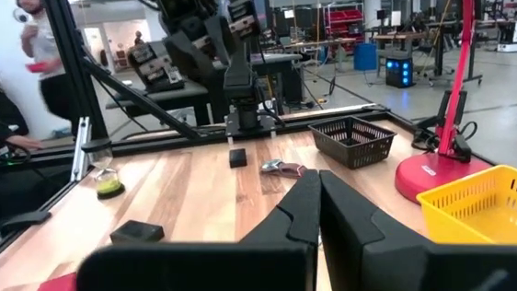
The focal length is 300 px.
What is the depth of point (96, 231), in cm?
43.5
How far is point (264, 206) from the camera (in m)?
0.46
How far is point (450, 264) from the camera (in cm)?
3.6
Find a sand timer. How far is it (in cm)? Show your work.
Location: (97, 147)
Opposite edges: (95, 140), (111, 197)
Size in pixels = √((111 − 95)² + (197 − 140)²) = 59 px
Actual size ≈ 10.5 cm
Depth = focal length × actual size / size in pixels = 300 × 10.5 / 59 = 53.4 cm
